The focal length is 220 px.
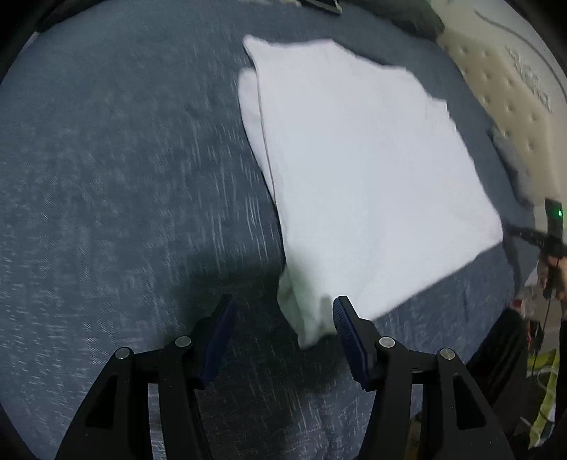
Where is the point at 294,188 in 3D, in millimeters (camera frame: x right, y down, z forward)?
(8, -42, 180)

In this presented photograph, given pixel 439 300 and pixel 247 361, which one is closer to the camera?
pixel 247 361

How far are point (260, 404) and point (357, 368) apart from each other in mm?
113

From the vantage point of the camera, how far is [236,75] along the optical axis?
195mm

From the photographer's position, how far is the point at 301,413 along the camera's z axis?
0.469 ft

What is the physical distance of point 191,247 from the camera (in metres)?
0.152

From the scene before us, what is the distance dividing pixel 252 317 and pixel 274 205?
0.091m

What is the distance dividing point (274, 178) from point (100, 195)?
0.508 feet

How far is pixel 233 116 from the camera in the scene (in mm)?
184

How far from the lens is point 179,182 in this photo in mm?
158

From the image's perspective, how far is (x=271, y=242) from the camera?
0.561ft

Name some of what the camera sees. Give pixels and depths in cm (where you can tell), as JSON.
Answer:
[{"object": "white garment", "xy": [361, 184], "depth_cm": 20.4}, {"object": "cream tufted headboard", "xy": [513, 106]}, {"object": "dark blue-grey bedspread", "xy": [106, 177], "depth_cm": 13.5}]

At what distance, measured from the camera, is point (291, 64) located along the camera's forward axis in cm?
20.7

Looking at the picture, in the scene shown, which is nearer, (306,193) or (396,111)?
(306,193)

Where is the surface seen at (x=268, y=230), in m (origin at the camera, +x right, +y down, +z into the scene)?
(-0.013, -0.006, 0.173)

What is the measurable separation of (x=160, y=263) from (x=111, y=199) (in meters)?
0.072

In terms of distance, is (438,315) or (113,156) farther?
(438,315)

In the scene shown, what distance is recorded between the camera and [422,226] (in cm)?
22.3
